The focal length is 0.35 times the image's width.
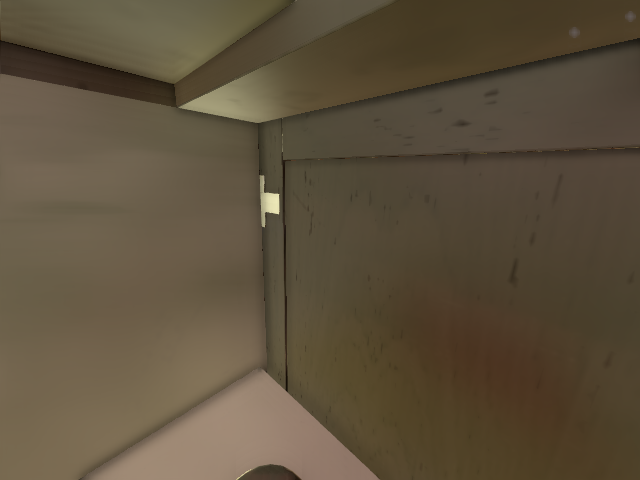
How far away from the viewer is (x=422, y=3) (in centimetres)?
7.7

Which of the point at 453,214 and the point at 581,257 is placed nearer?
the point at 581,257

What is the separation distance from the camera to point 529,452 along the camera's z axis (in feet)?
0.478

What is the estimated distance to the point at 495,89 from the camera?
126 mm

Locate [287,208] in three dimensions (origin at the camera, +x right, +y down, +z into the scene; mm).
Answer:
(-35, -34, 262)

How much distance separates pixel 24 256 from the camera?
0.161 m

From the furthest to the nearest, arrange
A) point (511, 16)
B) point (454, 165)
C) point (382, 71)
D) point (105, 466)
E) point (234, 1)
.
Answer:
point (105, 466), point (454, 165), point (382, 71), point (234, 1), point (511, 16)

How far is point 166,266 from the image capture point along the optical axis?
0.225 metres

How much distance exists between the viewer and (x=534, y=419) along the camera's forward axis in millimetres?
141

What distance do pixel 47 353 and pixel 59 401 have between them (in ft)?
0.140

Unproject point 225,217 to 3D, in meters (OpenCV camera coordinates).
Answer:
(-0.099, -0.024, 0.257)

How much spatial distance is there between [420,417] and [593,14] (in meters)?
0.243

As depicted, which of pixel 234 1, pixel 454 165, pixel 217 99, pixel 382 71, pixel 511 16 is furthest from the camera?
pixel 217 99

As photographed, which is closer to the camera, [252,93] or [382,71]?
[382,71]

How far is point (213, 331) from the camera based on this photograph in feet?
0.892

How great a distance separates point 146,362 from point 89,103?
217mm

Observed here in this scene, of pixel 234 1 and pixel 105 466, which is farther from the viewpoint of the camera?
pixel 105 466

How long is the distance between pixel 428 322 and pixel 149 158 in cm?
25.2

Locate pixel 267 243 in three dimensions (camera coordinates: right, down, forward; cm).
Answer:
(-6.3, 0.4, 29.5)

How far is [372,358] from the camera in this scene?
0.711 ft

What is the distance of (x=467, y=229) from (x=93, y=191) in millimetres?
259

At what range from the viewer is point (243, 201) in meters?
0.268

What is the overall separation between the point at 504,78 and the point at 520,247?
0.087 m
